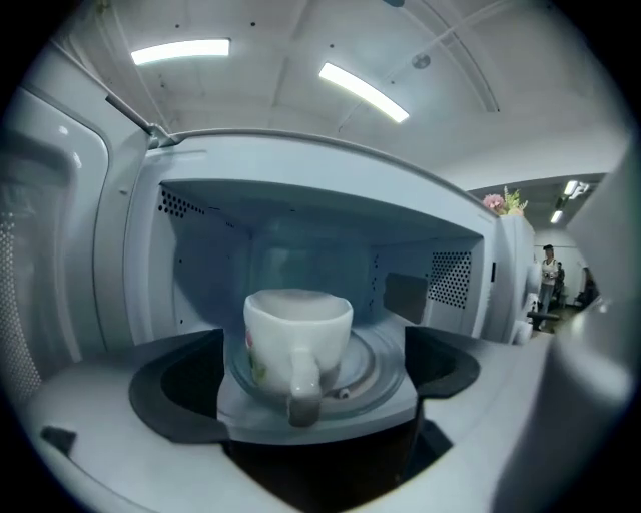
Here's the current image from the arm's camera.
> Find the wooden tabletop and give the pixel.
I'd need a view that shows the wooden tabletop, and this one doesn't.
